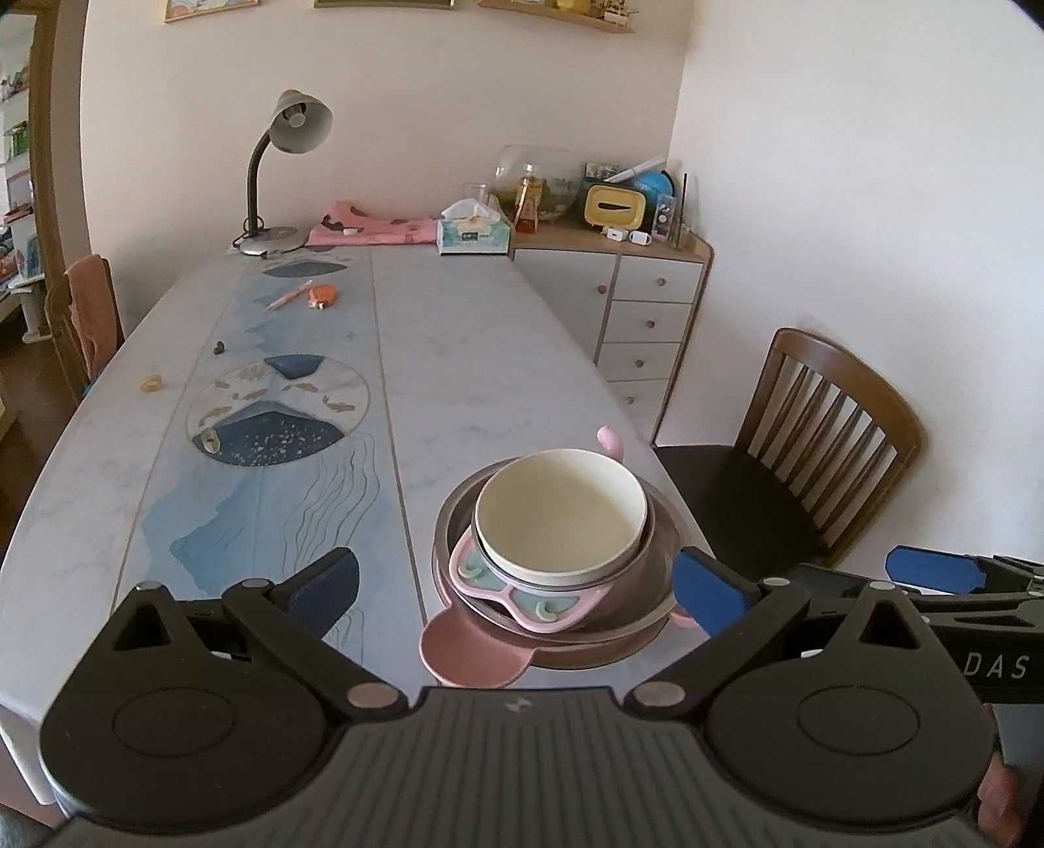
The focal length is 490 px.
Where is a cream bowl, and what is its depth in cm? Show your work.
Pixel: (560, 516)
Endpoints: (474, 517), (646, 517)
Size in the image = 646 − 474 = 172 px
Real size ≈ 11.0 cm
Depth = focal length × real size ÷ size in the image = 490 × 11.0 ÷ 172 = 31.3 cm
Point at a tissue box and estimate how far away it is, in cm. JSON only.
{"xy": [469, 233], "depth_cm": 104.9}
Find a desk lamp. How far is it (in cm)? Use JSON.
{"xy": [302, 122], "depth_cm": 82.9}
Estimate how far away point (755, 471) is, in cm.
107.9
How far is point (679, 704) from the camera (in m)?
0.057
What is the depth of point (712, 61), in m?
1.060
